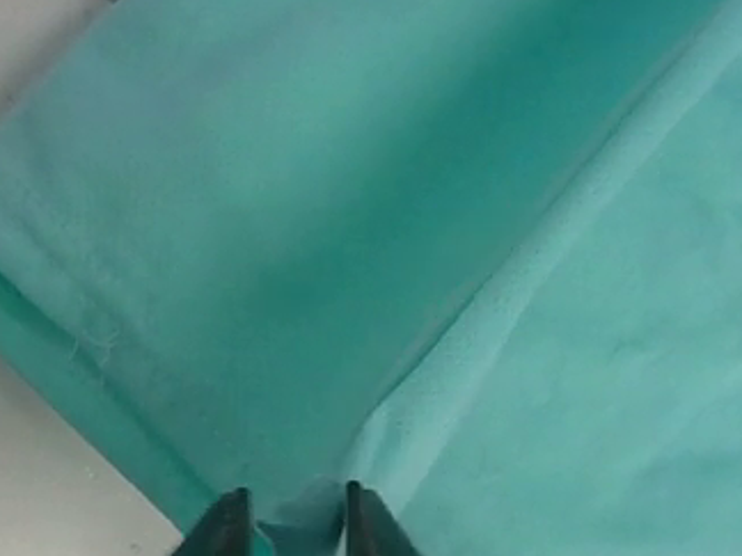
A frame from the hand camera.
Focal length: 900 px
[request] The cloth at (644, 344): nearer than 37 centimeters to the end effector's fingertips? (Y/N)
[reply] Y
